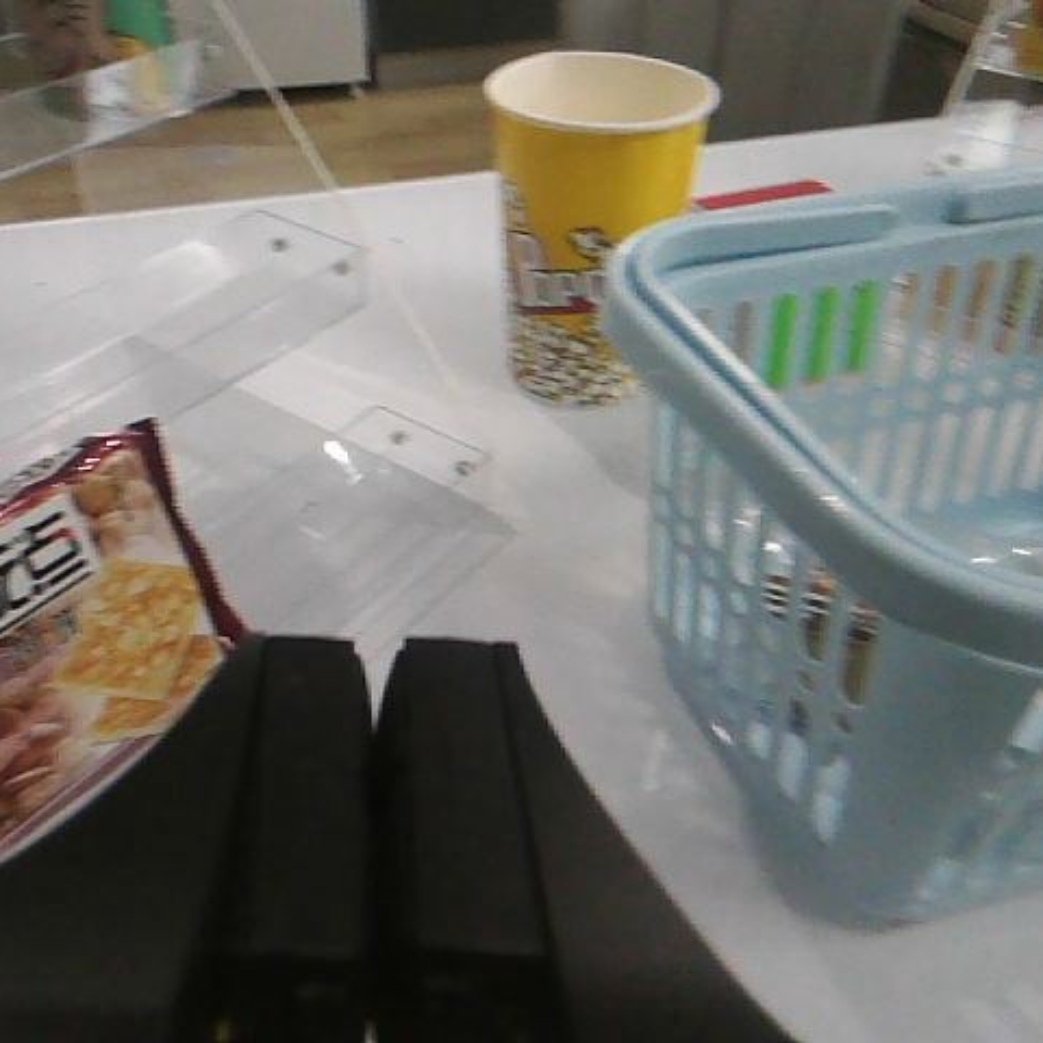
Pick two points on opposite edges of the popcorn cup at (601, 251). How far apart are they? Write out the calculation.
Actual size ≈ 19.7 cm
Endpoints: (601, 53), (601, 403)
Size in pixels = 403 − 53 = 350 px
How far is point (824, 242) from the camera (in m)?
0.434
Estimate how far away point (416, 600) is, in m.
0.517
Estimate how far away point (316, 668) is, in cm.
10.5
